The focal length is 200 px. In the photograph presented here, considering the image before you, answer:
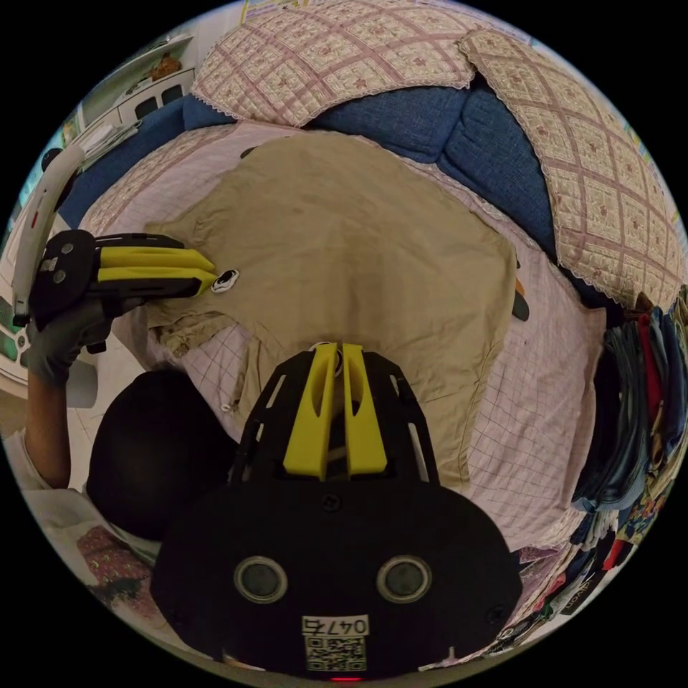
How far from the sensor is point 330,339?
19.4cm

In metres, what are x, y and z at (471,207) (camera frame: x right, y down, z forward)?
(0.271, -0.299, 0.314)

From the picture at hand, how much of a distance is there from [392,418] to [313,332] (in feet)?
0.446

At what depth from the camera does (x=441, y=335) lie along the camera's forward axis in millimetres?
209

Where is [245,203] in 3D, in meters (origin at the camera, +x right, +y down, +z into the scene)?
(-0.145, -0.210, 0.226)

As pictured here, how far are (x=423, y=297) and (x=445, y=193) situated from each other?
286mm

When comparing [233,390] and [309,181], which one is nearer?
[233,390]

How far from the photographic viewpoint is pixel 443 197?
0.956 feet

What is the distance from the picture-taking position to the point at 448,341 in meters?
0.209

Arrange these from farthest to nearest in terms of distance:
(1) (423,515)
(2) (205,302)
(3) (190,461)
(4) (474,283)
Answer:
1. (4) (474,283)
2. (2) (205,302)
3. (3) (190,461)
4. (1) (423,515)

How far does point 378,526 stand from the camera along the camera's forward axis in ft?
0.127

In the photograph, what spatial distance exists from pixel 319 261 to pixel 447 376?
189 millimetres

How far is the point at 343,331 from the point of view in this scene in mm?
197

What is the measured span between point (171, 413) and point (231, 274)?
0.521 ft

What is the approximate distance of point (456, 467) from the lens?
0.605ft

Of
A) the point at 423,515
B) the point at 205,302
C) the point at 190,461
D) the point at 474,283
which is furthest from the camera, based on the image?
the point at 474,283

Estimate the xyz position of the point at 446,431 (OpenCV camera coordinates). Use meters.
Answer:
(0.110, 0.090, 0.190)

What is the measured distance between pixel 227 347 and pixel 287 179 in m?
0.274

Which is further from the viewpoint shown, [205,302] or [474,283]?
[474,283]

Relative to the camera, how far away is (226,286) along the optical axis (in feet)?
0.631

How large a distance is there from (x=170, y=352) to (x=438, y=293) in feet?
1.052

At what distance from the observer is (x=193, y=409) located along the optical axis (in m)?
0.168

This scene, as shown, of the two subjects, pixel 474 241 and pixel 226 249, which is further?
pixel 474 241
